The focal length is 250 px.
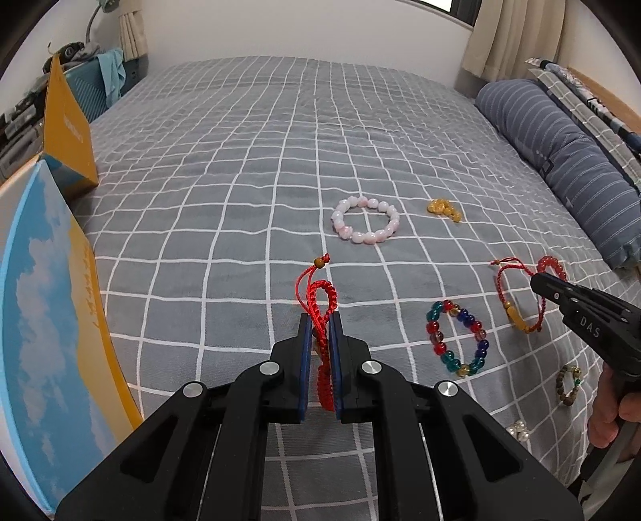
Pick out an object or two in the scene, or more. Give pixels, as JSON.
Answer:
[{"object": "striped blue bolster", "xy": [561, 160]}, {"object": "pink bead bracelet", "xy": [365, 221]}, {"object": "red cord bracelet", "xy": [323, 305]}, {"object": "multicoloured bead bracelet", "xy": [457, 337]}, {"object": "orange box", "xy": [66, 128]}, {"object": "blue-and-yellow box", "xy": [48, 321]}]

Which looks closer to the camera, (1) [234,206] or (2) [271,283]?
(2) [271,283]

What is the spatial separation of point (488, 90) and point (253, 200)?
1082mm

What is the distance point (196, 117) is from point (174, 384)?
20.94 inches

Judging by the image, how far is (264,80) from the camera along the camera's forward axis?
1.999ft

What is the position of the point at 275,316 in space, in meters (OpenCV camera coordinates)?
(-0.031, 0.037, 0.171)

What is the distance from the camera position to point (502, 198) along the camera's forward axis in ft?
1.146

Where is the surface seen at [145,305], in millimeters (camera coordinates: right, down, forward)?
(-137, 33, 158)

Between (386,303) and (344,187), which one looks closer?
(386,303)

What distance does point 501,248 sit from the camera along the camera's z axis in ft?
0.824

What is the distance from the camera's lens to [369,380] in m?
0.068

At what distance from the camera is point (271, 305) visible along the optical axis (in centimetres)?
17.5

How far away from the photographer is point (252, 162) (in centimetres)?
30.4

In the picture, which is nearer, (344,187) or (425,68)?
(344,187)

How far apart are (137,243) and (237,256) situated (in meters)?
0.111

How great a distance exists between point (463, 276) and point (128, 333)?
29.8 centimetres

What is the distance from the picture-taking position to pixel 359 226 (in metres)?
0.243

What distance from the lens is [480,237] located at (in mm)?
259
